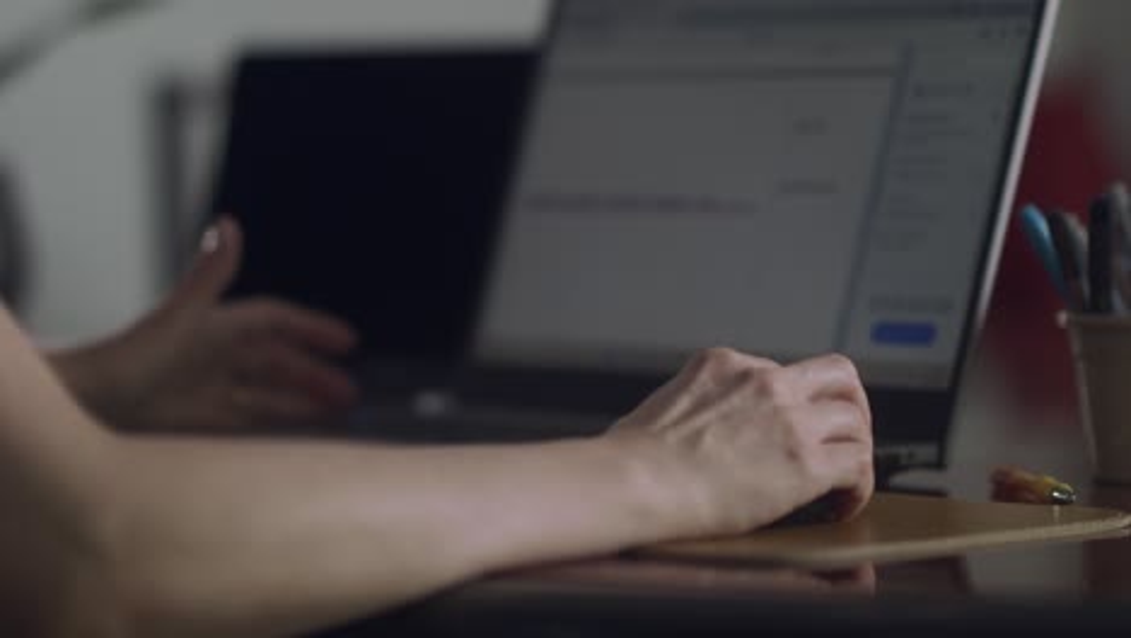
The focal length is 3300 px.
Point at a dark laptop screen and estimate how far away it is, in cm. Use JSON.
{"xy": [373, 184], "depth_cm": 233.7}
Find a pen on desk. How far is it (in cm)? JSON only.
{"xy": [1100, 254], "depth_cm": 172.4}
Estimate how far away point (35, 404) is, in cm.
138.8
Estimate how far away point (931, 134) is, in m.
1.838
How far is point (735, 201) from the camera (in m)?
1.939
